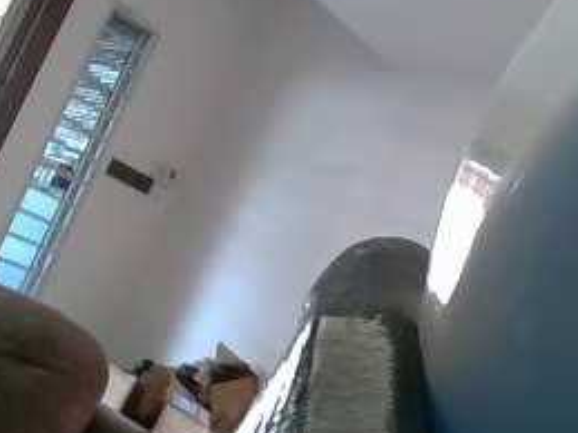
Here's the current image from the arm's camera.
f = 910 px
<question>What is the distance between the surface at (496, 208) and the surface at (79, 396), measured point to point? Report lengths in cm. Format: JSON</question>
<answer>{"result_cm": 93}</answer>
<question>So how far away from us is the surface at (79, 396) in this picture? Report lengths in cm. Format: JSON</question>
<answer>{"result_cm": 95}</answer>
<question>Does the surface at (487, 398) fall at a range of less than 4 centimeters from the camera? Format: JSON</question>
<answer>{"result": false}</answer>
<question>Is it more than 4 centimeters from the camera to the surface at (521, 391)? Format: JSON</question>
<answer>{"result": true}</answer>
